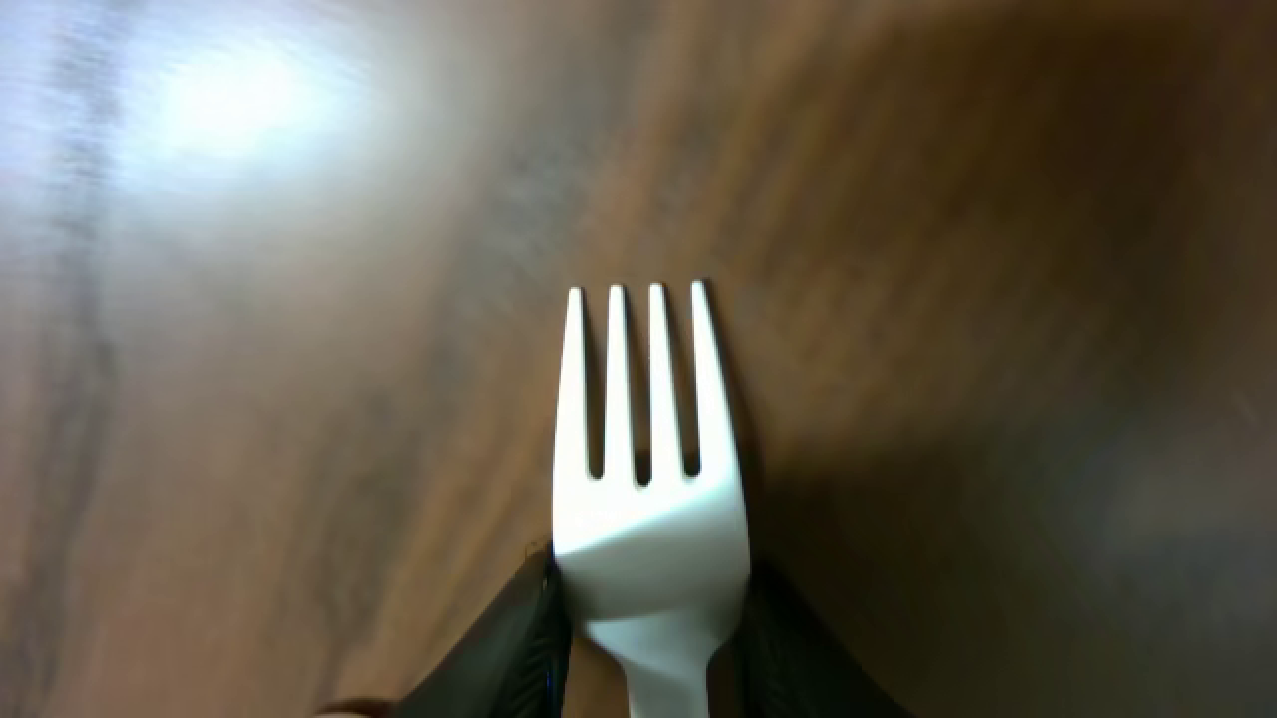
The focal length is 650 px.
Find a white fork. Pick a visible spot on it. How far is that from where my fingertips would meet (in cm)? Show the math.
Where the fingertips would meet: pixel (637, 589), depth ≈ 9.5 cm
White fork: pixel (649, 539), depth ≈ 9.1 cm
Forward = object depth − fingertip depth = 9.1 − 9.5 = -0.4 cm
Right of the fingertips ≈ 0.2 cm
Down from the fingertips ≈ -0.9 cm
Straight-line distance = √(forward² + right² + down²) = √((-0.4)² + 0.2² + (-0.9)²) = 1.0 cm
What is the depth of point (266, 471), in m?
0.091
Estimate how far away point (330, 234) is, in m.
0.080
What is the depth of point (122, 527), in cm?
9.2
